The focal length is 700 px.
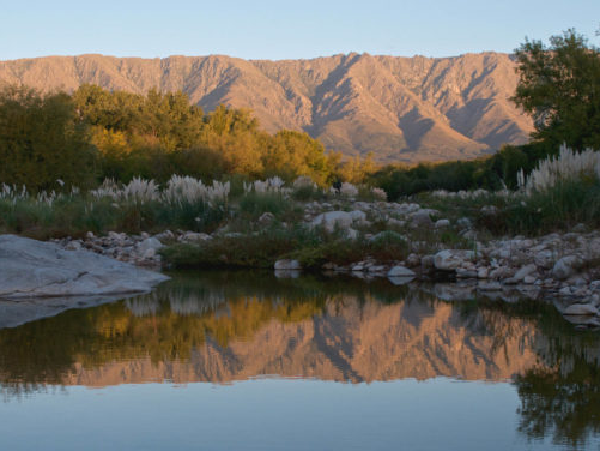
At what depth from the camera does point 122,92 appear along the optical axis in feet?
180

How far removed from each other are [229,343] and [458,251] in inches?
238

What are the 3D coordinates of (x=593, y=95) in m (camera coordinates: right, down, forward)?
(8.66, -3.84, 20.79)

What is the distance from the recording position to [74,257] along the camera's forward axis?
9156 mm

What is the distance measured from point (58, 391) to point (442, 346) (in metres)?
2.97

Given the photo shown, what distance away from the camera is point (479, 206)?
14133 mm

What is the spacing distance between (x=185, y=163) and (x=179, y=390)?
98.1 ft

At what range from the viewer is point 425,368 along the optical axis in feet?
16.2

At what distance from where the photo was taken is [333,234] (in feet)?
40.0

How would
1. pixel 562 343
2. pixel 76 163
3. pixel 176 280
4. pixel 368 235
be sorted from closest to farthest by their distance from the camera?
1. pixel 562 343
2. pixel 176 280
3. pixel 368 235
4. pixel 76 163

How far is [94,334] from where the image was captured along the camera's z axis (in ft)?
19.6

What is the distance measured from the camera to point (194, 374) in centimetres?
469

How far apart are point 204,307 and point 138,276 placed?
212cm

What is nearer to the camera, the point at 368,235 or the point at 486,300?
the point at 486,300

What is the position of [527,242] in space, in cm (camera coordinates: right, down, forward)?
(355, 27, 1096)

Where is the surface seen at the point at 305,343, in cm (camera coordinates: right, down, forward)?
(5, 96, 571)

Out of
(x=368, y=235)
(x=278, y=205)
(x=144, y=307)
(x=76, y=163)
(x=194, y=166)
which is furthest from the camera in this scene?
(x=194, y=166)

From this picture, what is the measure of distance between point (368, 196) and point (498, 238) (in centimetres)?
1161

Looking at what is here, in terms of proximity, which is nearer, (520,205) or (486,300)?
(486,300)

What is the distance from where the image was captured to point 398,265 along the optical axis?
36.4ft

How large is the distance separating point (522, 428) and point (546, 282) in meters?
5.83

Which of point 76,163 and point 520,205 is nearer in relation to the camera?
point 520,205

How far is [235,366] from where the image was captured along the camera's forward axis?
4.95m
